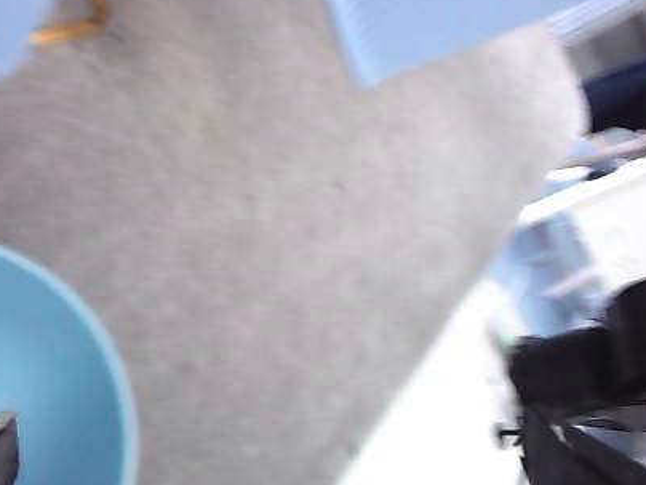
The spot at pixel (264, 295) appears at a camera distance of 0.378 m.
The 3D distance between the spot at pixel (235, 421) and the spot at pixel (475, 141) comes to 0.378 m.
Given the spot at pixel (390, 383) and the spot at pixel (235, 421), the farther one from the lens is the spot at pixel (390, 383).
